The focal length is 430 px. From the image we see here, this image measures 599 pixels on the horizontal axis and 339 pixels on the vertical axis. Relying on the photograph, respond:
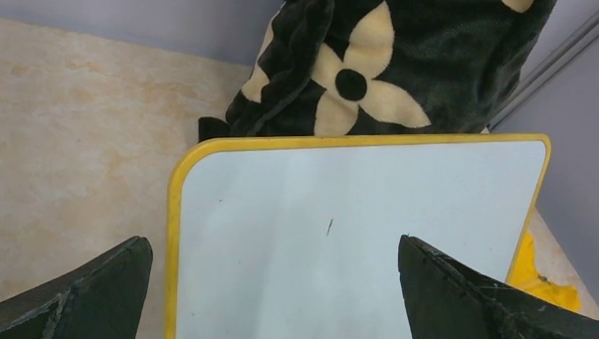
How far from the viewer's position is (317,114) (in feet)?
1.523

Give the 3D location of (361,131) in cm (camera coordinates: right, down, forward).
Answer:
(6.6, -4.0, 46.8)

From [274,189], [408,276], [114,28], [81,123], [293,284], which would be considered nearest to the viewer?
[408,276]

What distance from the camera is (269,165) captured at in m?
0.227

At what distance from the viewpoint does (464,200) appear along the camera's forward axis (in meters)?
0.343

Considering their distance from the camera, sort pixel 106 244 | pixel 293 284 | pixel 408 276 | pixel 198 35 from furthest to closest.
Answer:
pixel 198 35
pixel 106 244
pixel 293 284
pixel 408 276

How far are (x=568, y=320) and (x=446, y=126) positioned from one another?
1.364 ft

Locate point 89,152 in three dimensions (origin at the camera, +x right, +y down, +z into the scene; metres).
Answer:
(-0.233, -0.019, 0.461)

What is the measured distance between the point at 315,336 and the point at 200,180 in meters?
0.150

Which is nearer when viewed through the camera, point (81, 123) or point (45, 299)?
point (45, 299)

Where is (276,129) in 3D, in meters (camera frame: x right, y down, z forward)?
(-0.027, -0.044, 0.482)

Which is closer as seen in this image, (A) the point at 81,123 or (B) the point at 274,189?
(B) the point at 274,189

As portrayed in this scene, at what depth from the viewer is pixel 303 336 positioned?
0.932 feet

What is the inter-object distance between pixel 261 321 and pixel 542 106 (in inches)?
33.61

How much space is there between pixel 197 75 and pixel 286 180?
43.6 centimetres

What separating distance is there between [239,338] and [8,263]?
24.1 cm

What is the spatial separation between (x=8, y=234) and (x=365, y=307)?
0.320 metres

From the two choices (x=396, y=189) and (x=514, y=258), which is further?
(x=514, y=258)

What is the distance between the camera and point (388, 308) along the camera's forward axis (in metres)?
0.334

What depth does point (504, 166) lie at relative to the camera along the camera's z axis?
14.20 inches

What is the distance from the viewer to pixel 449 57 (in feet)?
1.395

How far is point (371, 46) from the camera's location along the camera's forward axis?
1.368ft

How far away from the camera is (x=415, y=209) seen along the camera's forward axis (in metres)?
0.311
